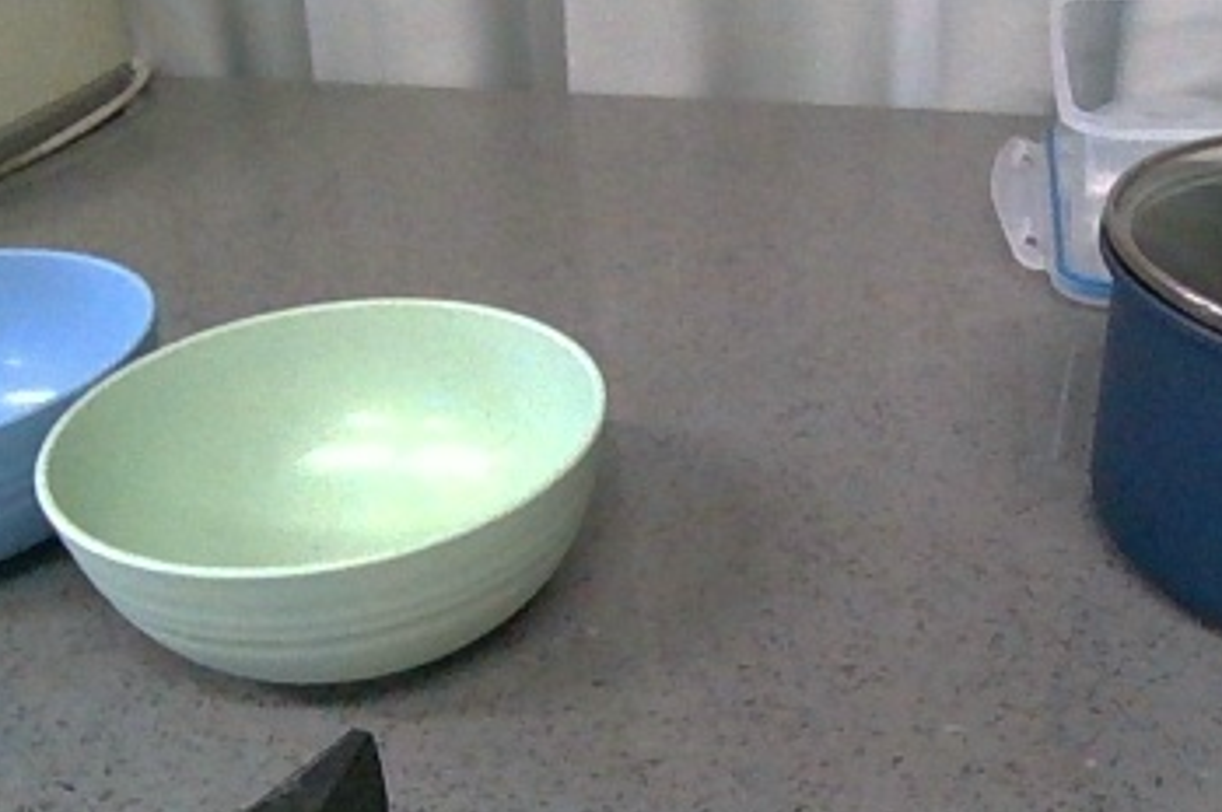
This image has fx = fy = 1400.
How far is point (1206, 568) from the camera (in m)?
0.363
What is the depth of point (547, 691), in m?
0.348
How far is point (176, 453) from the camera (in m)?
0.380
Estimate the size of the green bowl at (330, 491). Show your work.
Physical size ≈ 12.6 cm
Edge pixels: (55, 523), (594, 463)
Size in pixels = sqrt((594 - 55)^2 + (523 - 463)^2) = 542 px
